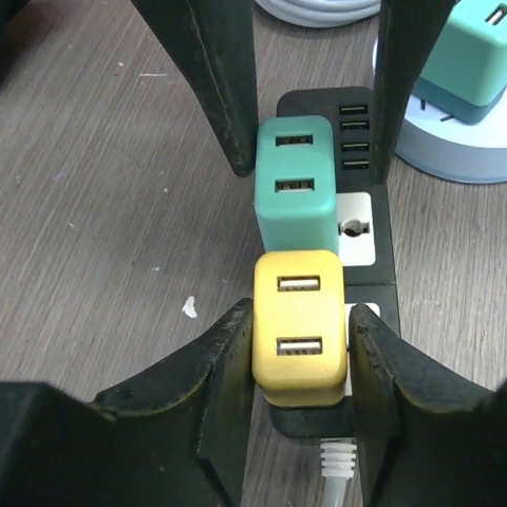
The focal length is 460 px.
Q1. If the black power strip at (373, 284) were pushed sideways until it fit snugly against the teal plug at (295, 185), which way would it travel in the photo, right or left?
A1. Left.

Q2. One statement says the black power strip at (373, 284) is right of the image centre; another says it is left. Which should be rejected, the second or the first?
A2. The second.

